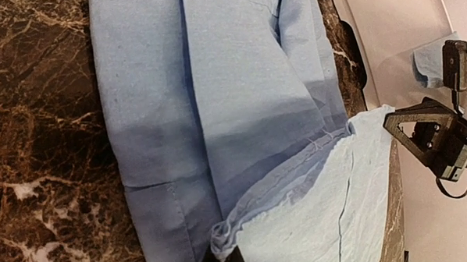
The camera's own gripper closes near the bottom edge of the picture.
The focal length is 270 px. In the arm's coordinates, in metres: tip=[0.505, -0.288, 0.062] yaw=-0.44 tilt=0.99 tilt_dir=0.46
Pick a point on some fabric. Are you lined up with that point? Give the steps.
Fabric: pixel (427, 57)
Where the gripper would land, going straight down: (178, 241)
Gap right in the picture ≈ 0.299 m
Gap up in the picture ≈ 0.170 m
Picture right, in the arm's axes = (cos(yaw), sin(yaw)) = (cos(-0.44), sin(-0.44)) = (0.905, -0.426)
Picture up, in the arm's axes = (-sin(yaw), cos(yaw)) = (0.426, 0.905)
Move = gap right · picture right + gap up · picture up = 0.299 · (0.905, -0.426) + 0.170 · (0.426, 0.905) = (0.343, 0.026) m
Goal = tip + move = (0.505, -0.288) + (0.343, 0.026) = (0.848, -0.262) m
Length of the move = √(0.343² + 0.026²) = 0.344 m
Lined up (within 0.02 m)? 0.344 ≥ 0.02, so no
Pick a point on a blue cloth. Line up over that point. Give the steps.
Blue cloth: pixel (215, 67)
Where the gripper would land, going straight down: (178, 241)
Gap right in the picture ≈ 0.013 m
Gap up in the picture ≈ 0.086 m
Picture right, in the arm's axes = (cos(yaw), sin(yaw)) = (cos(-0.44), sin(-0.44)) = (0.905, -0.426)
Picture up, in the arm's axes = (-sin(yaw), cos(yaw)) = (0.426, 0.905)
Move = gap right · picture right + gap up · picture up = 0.013 · (0.905, -0.426) + 0.086 · (0.426, 0.905) = (0.048, 0.072) m
Goal = tip + move = (0.505, -0.288) + (0.048, 0.072) = (0.553, -0.216) m
Length of the move = √(0.048² + 0.072²) = 0.087 m
Lined up already (within 0.02 m)? 0.087 ≥ 0.02, so no
